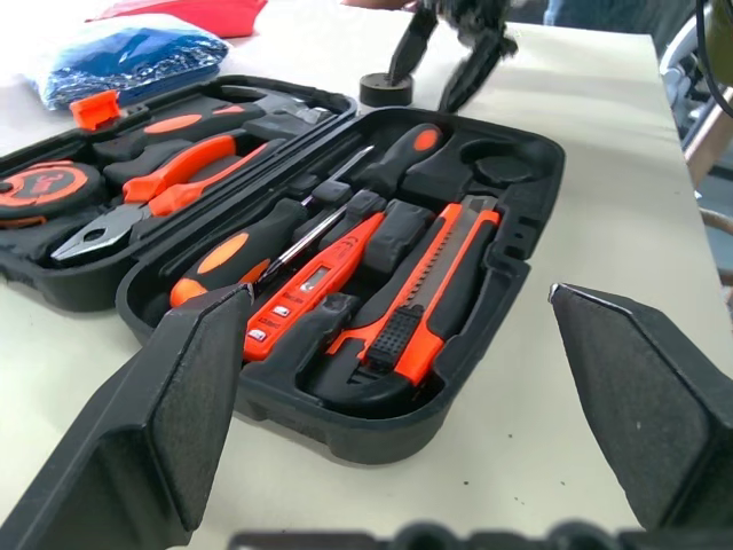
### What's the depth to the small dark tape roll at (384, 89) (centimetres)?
~36cm

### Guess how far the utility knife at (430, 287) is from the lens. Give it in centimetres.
~18cm

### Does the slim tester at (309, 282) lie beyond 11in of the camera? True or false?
false

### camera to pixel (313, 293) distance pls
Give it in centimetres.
~18cm

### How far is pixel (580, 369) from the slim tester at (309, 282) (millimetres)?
~120mm

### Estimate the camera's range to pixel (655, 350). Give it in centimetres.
~7cm

